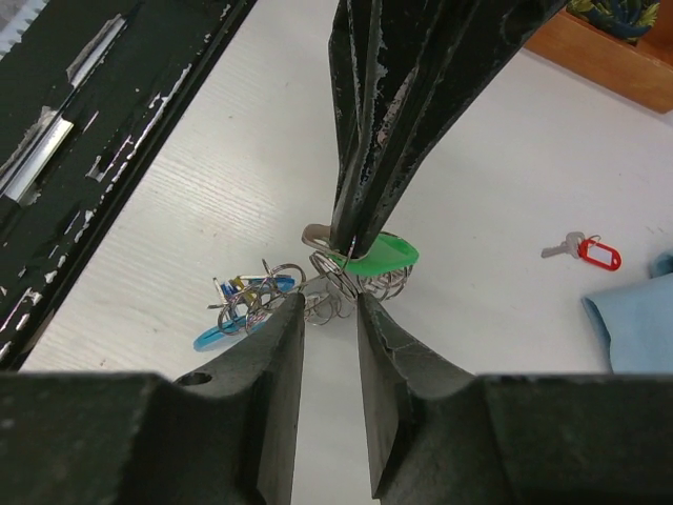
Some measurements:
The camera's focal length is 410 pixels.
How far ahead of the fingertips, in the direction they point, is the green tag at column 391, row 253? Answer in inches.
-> 0.3 in.
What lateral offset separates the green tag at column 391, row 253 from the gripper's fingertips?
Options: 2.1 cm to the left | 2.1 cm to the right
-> 2.1 cm to the right
